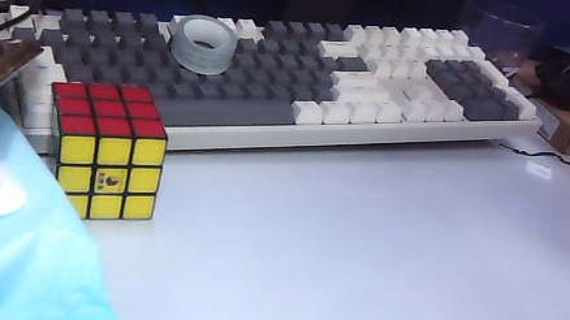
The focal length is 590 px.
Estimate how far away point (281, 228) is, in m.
0.366
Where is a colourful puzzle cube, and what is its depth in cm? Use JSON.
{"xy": [111, 138], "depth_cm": 29.5}
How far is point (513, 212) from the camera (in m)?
0.439
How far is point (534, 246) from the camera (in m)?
0.408
